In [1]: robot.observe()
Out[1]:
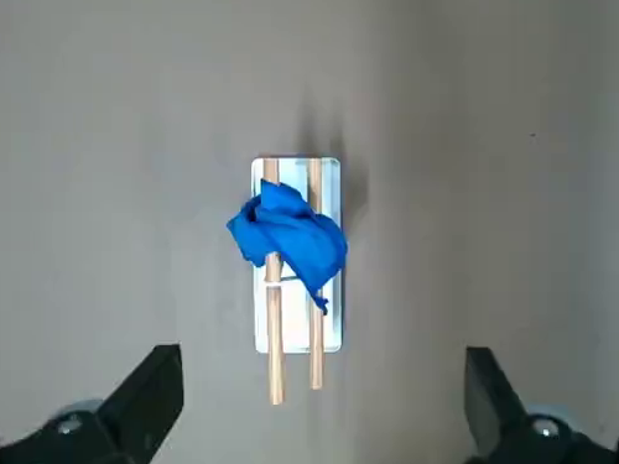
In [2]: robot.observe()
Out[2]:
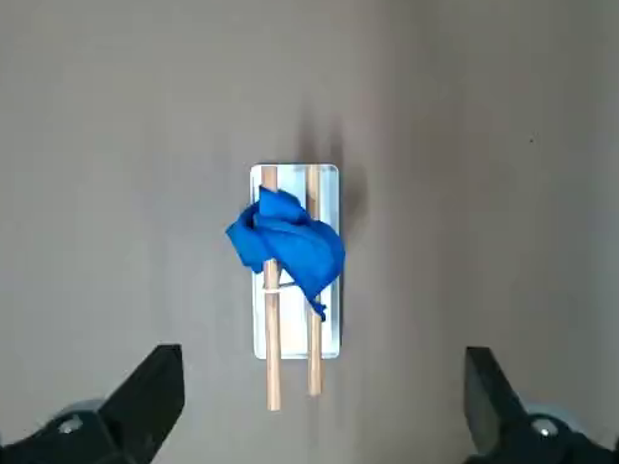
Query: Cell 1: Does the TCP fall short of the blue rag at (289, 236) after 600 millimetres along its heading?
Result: no
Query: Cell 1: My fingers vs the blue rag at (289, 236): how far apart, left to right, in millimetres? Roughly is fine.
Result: left 55
